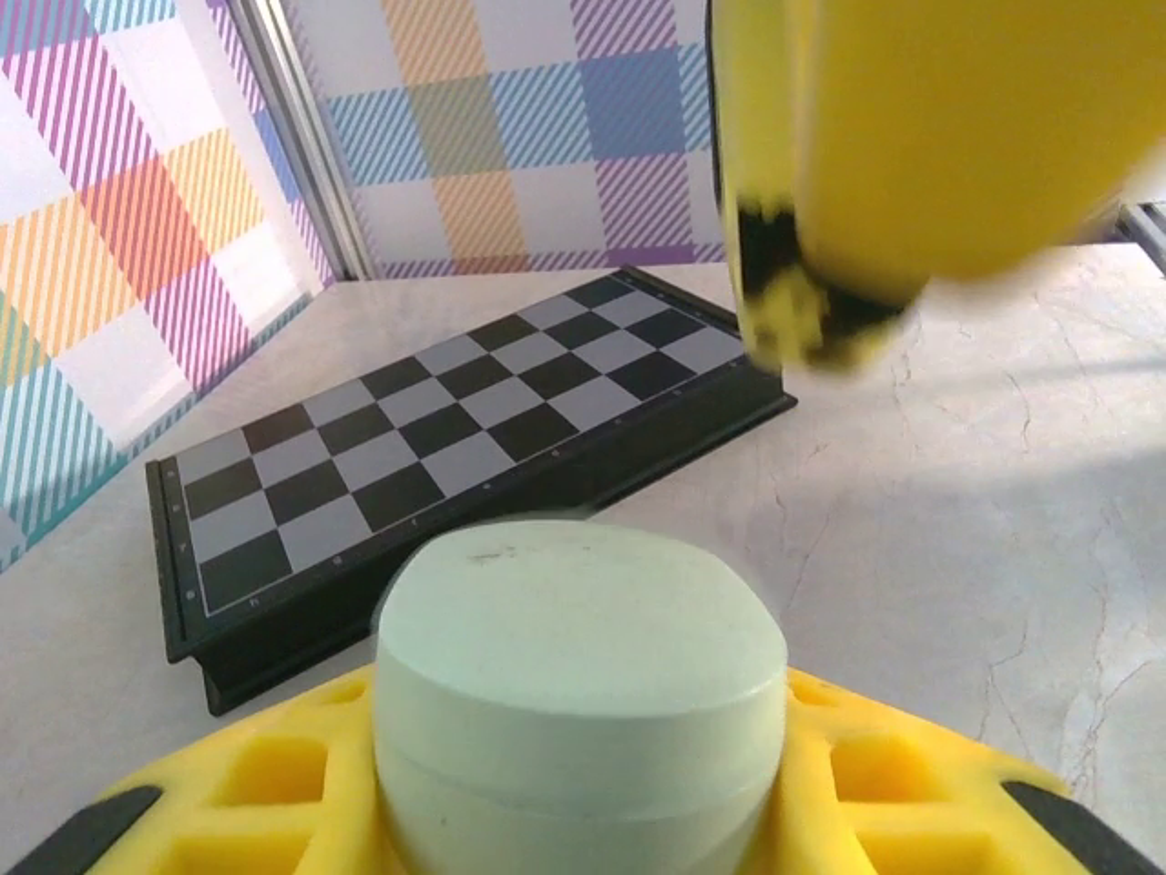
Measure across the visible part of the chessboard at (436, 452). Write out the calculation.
Actual size ≈ 35.5 cm
Edges: (162, 600), (711, 305)
Apparent size = √((711 − 162)² + (600 − 305)²) = 623 px
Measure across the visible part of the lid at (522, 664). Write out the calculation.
Actual size ≈ 3.4 cm
Edges: (377, 653), (784, 684)
Apparent size = √((784 − 377)² + (684 − 653)²) = 408 px
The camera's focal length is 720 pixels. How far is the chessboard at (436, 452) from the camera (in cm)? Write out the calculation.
Distance from the camera = focal length × actual size / apparent size = 720 × 35.5 / 623 = 41.0 cm
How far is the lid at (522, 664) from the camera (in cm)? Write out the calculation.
Distance from the camera = focal length × actual size / apparent size = 720 × 3.4 / 408 = 6.0 cm
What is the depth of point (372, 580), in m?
0.339
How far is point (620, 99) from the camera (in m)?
0.640
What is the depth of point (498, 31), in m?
0.634
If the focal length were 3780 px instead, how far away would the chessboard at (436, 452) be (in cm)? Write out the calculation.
Distance from the camera = focal length × actual size / apparent size = 3780 × 35.5 / 623 = 215.4 cm
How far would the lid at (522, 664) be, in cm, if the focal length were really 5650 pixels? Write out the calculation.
Distance from the camera = focal length × actual size / apparent size = 5650 × 3.4 / 408 = 47.1 cm
